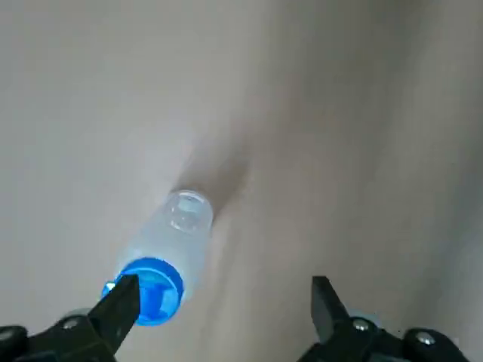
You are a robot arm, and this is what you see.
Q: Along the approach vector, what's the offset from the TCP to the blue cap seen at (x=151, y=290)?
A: It's 87 mm.
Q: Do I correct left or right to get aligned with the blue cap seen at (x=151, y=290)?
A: Should be left.
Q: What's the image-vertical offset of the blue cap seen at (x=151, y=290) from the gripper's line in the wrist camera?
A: 52 mm down relative to the gripper axis.
